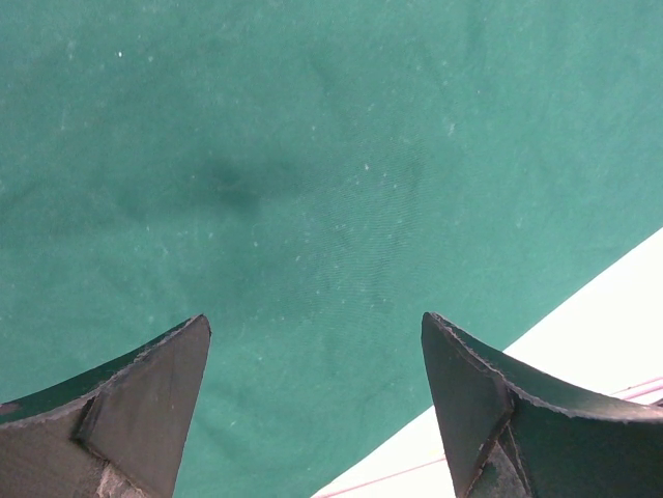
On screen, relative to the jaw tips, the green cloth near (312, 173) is higher.
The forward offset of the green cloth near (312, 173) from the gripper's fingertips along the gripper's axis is 0.093 metres.
